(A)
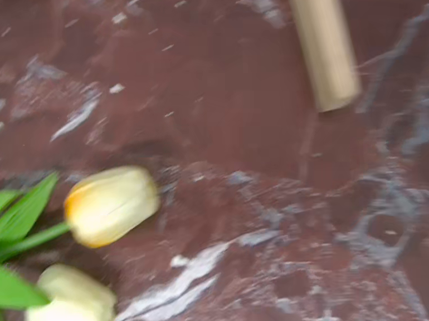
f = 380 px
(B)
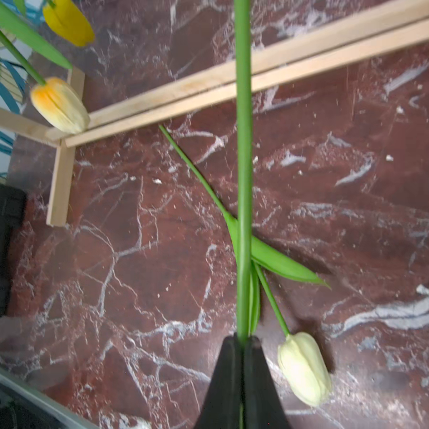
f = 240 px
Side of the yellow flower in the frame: left.
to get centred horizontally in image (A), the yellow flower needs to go right.
